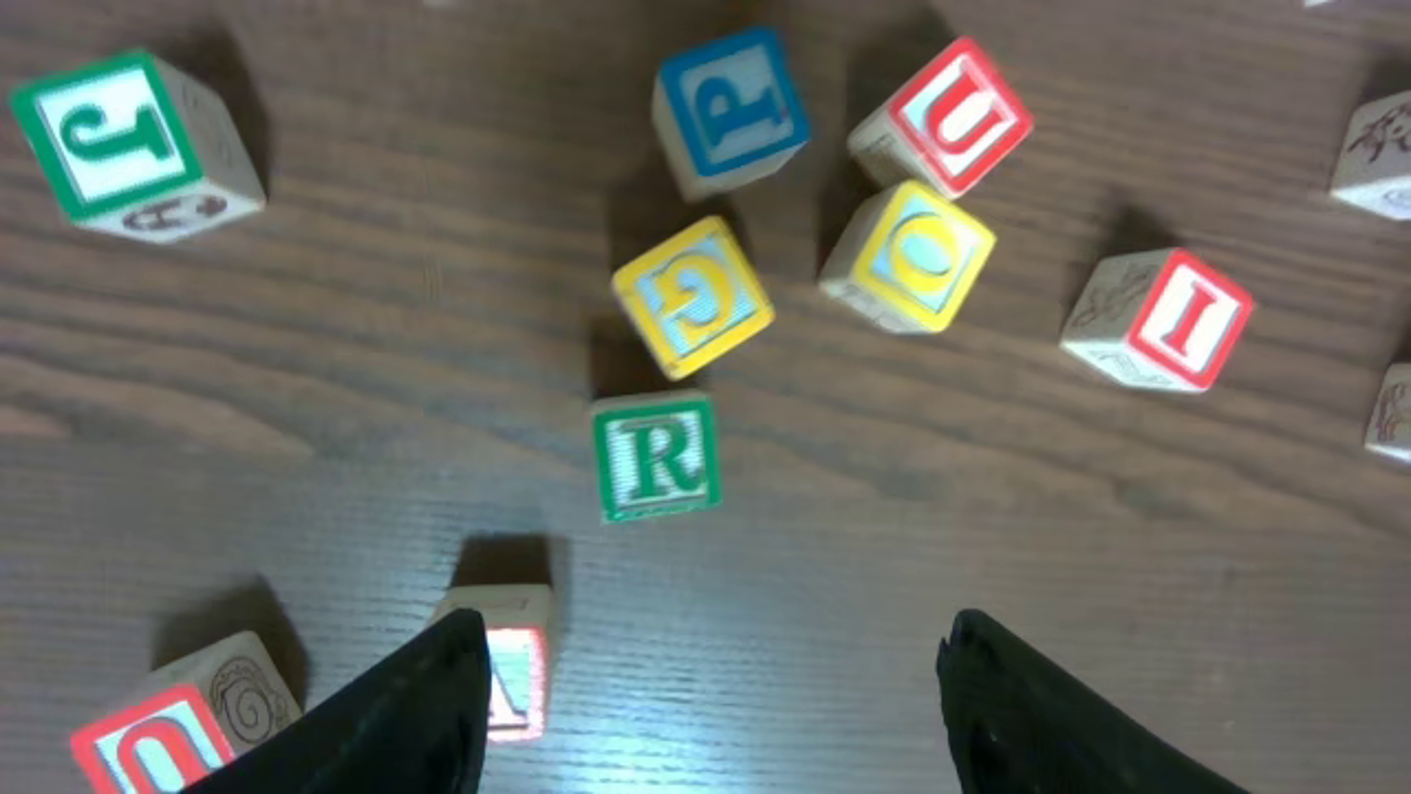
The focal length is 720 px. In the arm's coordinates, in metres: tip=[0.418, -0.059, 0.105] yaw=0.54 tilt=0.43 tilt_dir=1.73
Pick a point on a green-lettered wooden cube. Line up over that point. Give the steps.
Green-lettered wooden cube: at (653, 431)
Where the gripper would land: (650, 514)
Gap right in the image ≈ 0.001 m
Gap up in the image ≈ 0.021 m
Image right, in the arm's axes = (cos(yaw), sin(yaw)) = (cos(0.54), sin(0.54)) = (0.858, 0.514)
Image up, in the arm's axes = (-sin(yaw), cos(yaw)) = (-0.514, 0.858)
Move = gap right × image right + gap up × image up = 0.001 × (0.858, 0.514) + 0.021 × (-0.514, 0.858) = (-0.010, 0.019) m
Target = tip + move = (0.418, -0.059) + (-0.010, 0.019) = (0.408, -0.040) m
Distance to move = √((-0.010)² + 0.019²) = 0.021 m
Lined up already (within 0.02 m)? 0.021 ≥ 0.02, so no
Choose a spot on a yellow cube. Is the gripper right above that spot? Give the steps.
Yellow cube: at (688, 287)
Where the gripper would land: (650, 514)
Gap right in the image ≈ 0.009 m
Gap up in the image ≈ 0.055 m
Image right, in the arm's axes = (cos(yaw), sin(yaw)) = (cos(0.54), sin(0.54)) = (0.858, 0.514)
Image up, in the arm's axes = (-sin(yaw), cos(yaw)) = (-0.514, 0.858)
Move = gap right × image right + gap up × image up = 0.009 × (0.858, 0.514) + 0.055 × (-0.514, 0.858) = (-0.021, 0.052) m
Target = tip + move = (0.418, -0.059) + (-0.021, 0.052) = (0.397, -0.007) m
Distance to move = √((-0.021)² + 0.052²) = 0.056 m
Lined up (within 0.02 m)? 0.056 ≥ 0.02, so no
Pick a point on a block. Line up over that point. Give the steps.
Block: at (128, 129)
Where the gripper would land: (650, 514)
Gap right in the image ≈ -0.114 m
Gap up in the image ≈ 0.087 m
Image right, in the arm's axes = (cos(yaw), sin(yaw)) = (cos(0.54), sin(0.54)) = (0.858, 0.514)
Image up, in the arm's axes = (-sin(yaw), cos(yaw)) = (-0.514, 0.858)
Move = gap right × image right + gap up × image up = -0.114 × (0.858, 0.514) + 0.087 × (-0.514, 0.858) = (-0.143, 0.016) m
Target = tip + move = (0.418, -0.059) + (-0.143, 0.016) = (0.275, -0.043) m
Distance to move = √((-0.143)² + 0.016²) = 0.144 m
Lined up already (within 0.02 m)? 0.144 ≥ 0.02, so no
